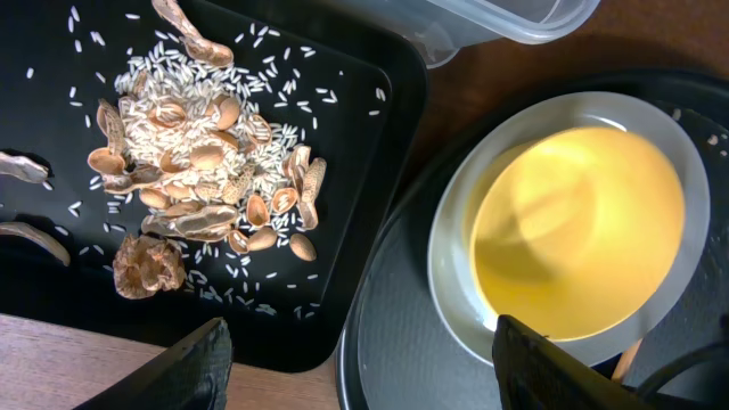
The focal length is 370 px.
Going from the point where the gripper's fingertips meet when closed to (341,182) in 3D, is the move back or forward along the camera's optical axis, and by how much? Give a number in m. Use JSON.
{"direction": "forward", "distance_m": 0.128}

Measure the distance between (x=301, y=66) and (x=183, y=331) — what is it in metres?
0.163

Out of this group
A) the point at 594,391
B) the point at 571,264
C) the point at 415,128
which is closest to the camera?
the point at 594,391

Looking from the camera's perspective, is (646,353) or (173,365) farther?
(646,353)

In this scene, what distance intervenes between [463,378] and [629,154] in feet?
0.604

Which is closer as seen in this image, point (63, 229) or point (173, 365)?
point (173, 365)

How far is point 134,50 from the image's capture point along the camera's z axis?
19.2cm

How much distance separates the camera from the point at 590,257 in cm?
23.8

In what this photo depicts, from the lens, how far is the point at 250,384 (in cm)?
25.1

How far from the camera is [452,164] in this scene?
22.0 cm

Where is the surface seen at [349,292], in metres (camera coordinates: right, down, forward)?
(-0.009, 0.049, 0.210)

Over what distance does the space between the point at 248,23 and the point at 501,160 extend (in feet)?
0.519

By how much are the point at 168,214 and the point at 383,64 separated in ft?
0.483

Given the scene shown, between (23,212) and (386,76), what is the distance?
0.218m

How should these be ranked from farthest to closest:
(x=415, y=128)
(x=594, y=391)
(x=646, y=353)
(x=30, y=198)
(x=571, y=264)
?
(x=646, y=353) > (x=571, y=264) > (x=30, y=198) > (x=415, y=128) > (x=594, y=391)

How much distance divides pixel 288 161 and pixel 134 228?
0.099 metres

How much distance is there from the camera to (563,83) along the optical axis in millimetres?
219

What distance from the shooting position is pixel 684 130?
24.0 centimetres

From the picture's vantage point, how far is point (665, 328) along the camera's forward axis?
0.916ft

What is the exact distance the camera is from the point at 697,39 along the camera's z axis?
0.763 ft

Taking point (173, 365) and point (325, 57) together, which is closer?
point (173, 365)

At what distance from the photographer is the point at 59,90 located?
0.192 meters

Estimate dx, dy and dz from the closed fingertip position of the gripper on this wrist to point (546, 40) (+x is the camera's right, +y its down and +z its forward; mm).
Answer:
(59, -87, 23)

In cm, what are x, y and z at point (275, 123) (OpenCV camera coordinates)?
(-5.1, -4.7, 20.9)

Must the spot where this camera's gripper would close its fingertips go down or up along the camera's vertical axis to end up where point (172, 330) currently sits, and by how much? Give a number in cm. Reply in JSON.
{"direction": "down", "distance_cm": 3.6}

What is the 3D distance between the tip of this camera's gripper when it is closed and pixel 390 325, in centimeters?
16.3

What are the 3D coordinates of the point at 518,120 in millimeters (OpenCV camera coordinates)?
(87, -49, 210)
